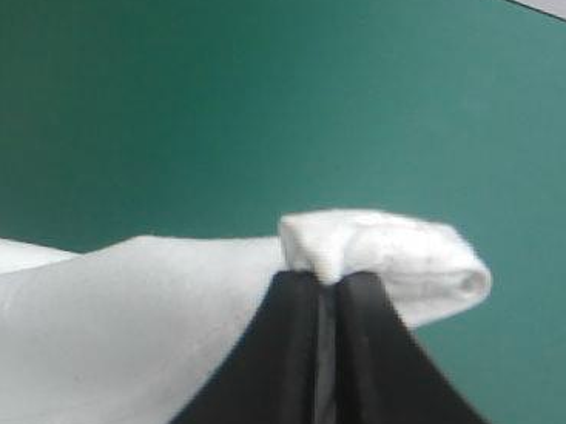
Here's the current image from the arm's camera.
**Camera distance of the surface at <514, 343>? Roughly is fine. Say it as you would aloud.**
Three hundred seventy-one millimetres

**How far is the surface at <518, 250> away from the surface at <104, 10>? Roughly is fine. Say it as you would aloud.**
Two hundred seventy-seven millimetres

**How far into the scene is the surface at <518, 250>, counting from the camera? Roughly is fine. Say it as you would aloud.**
Three hundred ninety-two millimetres

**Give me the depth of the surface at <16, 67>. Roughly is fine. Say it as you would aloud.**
Four hundred thirty-six millimetres

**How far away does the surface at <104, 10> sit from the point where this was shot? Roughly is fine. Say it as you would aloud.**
Four hundred fifty-five millimetres

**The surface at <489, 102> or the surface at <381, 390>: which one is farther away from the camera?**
The surface at <489, 102>

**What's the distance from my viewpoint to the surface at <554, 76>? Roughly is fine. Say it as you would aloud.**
Four hundred forty-two millimetres

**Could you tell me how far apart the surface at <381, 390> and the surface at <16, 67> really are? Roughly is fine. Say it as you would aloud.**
Three hundred ninety-nine millimetres

